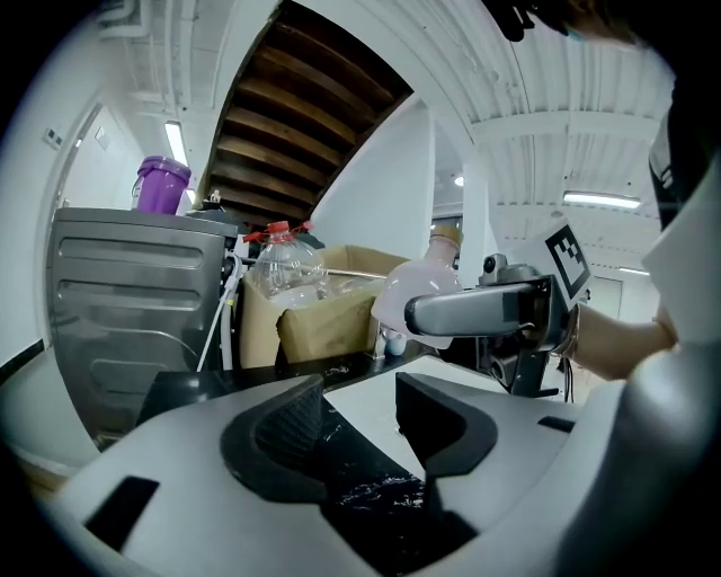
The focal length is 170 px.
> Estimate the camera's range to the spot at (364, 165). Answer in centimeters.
That's 156.3 cm.
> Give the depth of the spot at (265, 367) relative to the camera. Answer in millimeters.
Maybe 312 mm.
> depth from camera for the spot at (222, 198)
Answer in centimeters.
I'd estimate 148.5 cm.
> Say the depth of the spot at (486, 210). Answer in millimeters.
About 1460 mm from the camera.
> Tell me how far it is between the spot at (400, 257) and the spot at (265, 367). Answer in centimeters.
67.3 cm or so.
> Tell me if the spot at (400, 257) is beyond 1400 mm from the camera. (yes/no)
No
